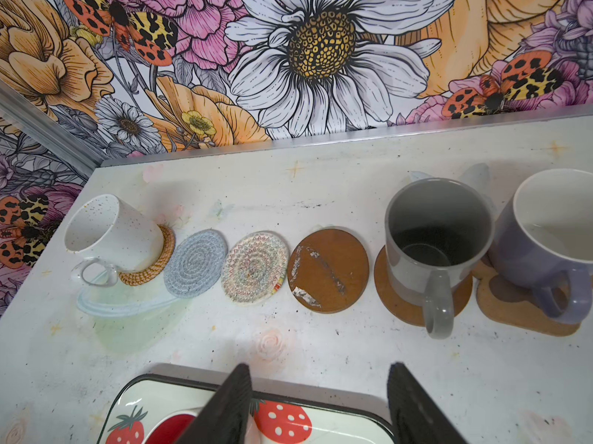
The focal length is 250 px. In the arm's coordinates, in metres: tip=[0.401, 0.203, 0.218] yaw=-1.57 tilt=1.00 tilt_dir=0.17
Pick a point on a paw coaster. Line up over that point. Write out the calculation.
Paw coaster: at (524, 311)
Going straight down, the gripper lands at: (365, 380)
Error right in the picture ≈ 0.172 m
Error up in the picture ≈ 0.058 m
Picture right, in the arm's axes = (cos(yaw), sin(yaw)) = (cos(-1.57), sin(-1.57)) = (0.001, -1.000)
Picture up, in the arm's axes = (-sin(yaw), cos(yaw)) = (1.000, 0.001)
Move = error right * picture right + error up * picture up = 0.172 * (0.001, -1.000) + 0.058 * (1.000, 0.001) = (0.058, -0.172) m
New position = tip + move = (0.401, 0.203) + (0.058, -0.172) = (0.459, 0.031) m
Distance to move = sqrt(0.058^2 + (-0.172)^2) = 0.182 m
Lined up to begin with (within 0.02 m)? 0.182 >= 0.02, so no
